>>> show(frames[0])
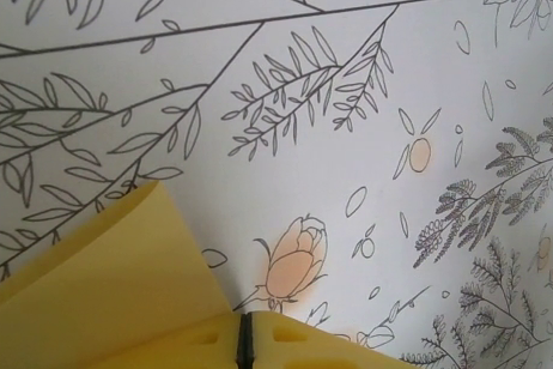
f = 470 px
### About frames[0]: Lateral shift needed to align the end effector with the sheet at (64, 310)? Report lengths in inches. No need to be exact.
Measured left/right from the fingertips, the sheet at (64, 310) sits 1 in to the left.

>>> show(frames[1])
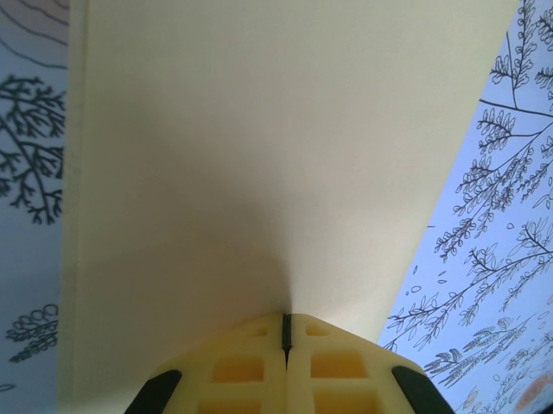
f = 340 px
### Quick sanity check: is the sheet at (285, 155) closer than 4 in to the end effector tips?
yes

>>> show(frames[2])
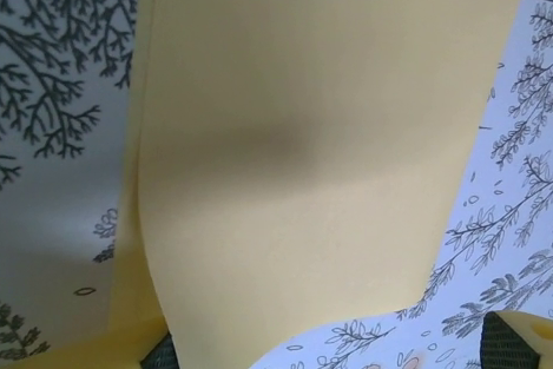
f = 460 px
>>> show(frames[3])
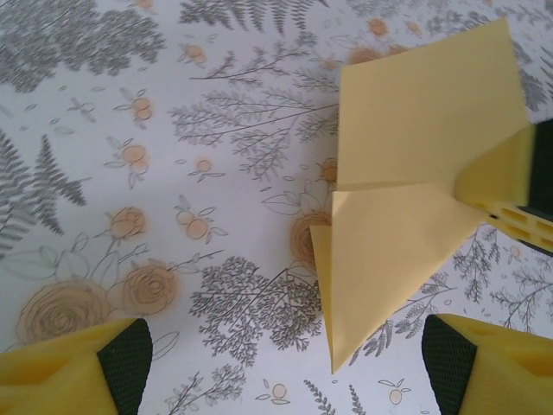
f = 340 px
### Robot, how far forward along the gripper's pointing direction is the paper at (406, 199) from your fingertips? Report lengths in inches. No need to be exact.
To be level with the paper at (406, 199), the gripper must still advance 3 in.

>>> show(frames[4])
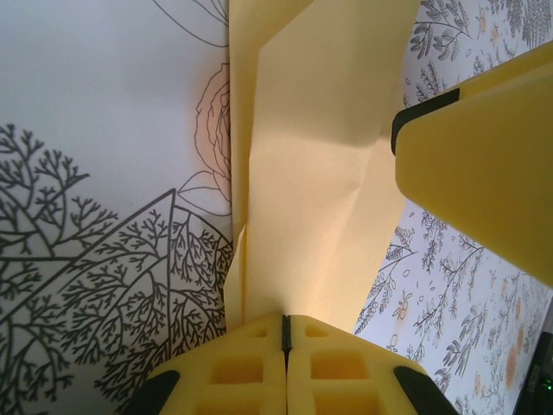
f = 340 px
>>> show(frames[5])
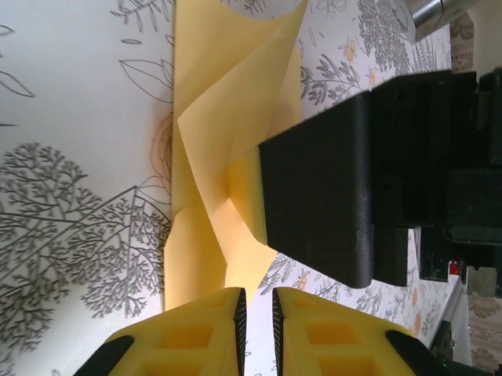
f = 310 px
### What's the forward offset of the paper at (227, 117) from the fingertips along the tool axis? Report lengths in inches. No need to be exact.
Along the tool axis, the paper at (227, 117) sits beyond the tool tip by 3 in.

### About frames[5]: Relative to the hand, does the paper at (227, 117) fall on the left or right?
The lateral correction needed for the paper at (227, 117) is to the left.

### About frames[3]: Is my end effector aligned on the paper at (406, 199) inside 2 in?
no

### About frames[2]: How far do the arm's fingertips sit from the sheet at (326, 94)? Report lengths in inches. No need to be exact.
Straight-line range from the fingertips to the sheet at (326, 94): 2 in.

